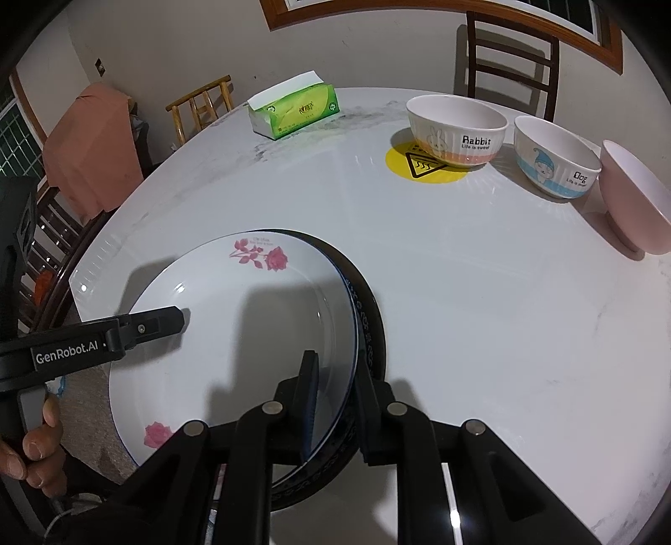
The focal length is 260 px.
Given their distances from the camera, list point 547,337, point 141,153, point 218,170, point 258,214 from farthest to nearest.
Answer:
point 141,153 > point 218,170 > point 258,214 > point 547,337

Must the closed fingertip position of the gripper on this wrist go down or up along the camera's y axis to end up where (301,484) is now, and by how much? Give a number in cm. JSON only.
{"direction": "down", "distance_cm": 5.6}

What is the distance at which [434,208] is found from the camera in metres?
0.210

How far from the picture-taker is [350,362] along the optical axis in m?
0.111

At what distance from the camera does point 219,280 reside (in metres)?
0.183

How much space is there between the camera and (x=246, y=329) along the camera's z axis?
166 mm

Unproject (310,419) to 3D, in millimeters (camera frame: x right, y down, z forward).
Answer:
(-7, 42, 75)

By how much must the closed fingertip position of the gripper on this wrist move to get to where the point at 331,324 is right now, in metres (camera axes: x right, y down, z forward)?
(-0.001, -0.018, 0.008)

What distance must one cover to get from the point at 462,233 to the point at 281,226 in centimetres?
16.2

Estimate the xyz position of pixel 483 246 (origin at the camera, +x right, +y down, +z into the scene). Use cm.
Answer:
(12.3, -3.5, 17.9)

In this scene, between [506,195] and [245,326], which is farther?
[506,195]

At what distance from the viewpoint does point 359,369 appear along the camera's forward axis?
10.1 centimetres

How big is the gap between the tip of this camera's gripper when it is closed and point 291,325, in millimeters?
41

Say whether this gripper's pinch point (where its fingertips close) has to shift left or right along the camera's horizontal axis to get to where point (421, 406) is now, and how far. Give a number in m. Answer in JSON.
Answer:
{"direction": "right", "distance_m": 0.051}

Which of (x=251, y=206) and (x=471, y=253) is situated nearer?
(x=471, y=253)

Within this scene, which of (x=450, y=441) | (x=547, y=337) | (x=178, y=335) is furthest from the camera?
(x=178, y=335)

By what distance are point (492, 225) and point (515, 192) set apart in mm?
70

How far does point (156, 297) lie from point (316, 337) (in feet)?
0.428

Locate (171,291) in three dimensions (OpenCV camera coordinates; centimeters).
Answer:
(-12.4, 0.1, 17.4)

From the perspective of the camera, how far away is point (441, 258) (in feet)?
0.597

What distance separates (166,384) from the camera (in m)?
0.147

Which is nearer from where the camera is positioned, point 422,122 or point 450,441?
point 450,441

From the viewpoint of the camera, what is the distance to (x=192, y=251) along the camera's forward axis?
0.580 ft

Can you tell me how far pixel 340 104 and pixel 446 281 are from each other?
0.428 metres

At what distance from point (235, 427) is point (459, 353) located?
0.436 feet

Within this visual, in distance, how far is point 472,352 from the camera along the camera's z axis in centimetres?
14.1

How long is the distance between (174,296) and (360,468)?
17.8 centimetres
